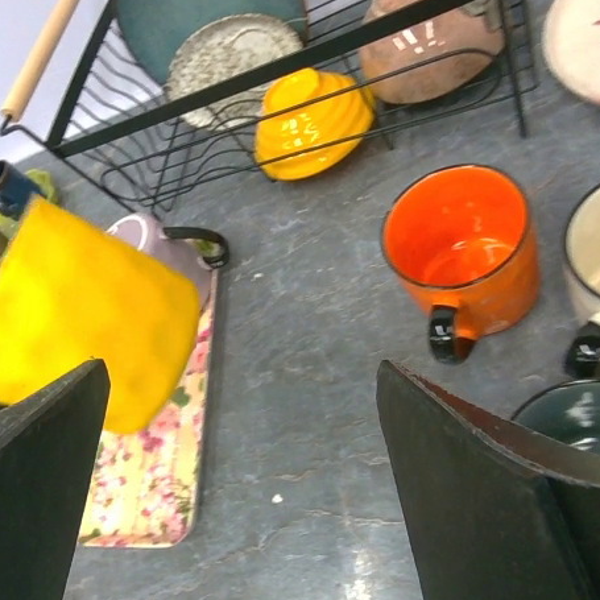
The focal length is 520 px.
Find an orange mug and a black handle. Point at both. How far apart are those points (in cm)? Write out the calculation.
Orange mug: pixel (459, 245), depth ≈ 37.7 cm
Black handle: pixel (451, 348), depth ≈ 29.6 cm
Gap in the image plane ≈ 7.8 cm
Depth gap = 37.7 - 29.6 = 8.1 cm
Total distance = √(gap in the image plane² + depth gap²) = √(7.8² + 8.1²) = 11.2 cm
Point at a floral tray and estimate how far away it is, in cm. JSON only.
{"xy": [143, 489], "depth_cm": 44.5}
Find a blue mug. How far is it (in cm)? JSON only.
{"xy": [5, 187], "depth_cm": 69.5}
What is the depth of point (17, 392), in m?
0.199
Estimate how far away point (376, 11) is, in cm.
43.1
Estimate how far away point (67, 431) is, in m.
0.115
